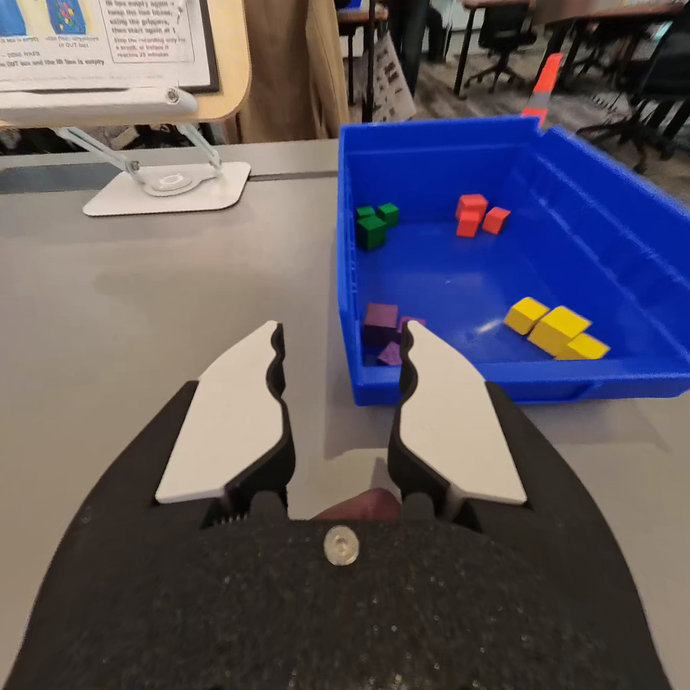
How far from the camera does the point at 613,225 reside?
220 millimetres

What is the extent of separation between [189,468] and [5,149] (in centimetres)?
365.8

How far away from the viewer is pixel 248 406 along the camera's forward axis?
8.1 cm

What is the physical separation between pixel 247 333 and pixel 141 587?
235 millimetres

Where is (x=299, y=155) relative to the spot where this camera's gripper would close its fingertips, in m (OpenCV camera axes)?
(-0.084, -0.343, 0.394)

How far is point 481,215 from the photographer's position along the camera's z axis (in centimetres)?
34.6

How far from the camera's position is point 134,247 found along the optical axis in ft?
1.192

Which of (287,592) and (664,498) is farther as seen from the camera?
(664,498)

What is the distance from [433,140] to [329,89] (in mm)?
1414

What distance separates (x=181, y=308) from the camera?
0.953ft

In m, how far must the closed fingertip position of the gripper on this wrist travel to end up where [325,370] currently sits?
0.101

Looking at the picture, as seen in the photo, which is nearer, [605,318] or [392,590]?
[392,590]

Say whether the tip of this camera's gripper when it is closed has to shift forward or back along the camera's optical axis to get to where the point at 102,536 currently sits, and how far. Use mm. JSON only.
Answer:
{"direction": "back", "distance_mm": 90}

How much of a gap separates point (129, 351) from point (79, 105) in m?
0.262

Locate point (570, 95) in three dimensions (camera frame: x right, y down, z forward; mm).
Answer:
(2515, -2784, 3234)

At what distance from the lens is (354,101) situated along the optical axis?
3.395m

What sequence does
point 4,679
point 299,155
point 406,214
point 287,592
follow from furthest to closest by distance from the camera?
point 299,155 > point 406,214 > point 4,679 > point 287,592

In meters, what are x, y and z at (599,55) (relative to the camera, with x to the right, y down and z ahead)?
(2.985, -3.403, 3.399)

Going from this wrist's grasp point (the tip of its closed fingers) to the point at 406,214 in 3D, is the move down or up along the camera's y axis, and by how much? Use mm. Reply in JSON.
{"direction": "up", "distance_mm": 160}

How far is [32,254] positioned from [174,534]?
0.494 m

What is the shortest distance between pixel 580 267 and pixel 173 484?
31.8 cm

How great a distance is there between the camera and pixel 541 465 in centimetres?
6.7

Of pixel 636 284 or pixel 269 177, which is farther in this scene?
pixel 269 177

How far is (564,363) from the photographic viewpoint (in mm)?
171

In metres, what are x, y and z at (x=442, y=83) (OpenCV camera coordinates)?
(1.295, -3.458, 3.829)

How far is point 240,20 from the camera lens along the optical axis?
0.290 metres

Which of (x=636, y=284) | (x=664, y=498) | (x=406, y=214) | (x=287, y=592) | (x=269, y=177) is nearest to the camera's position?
(x=287, y=592)
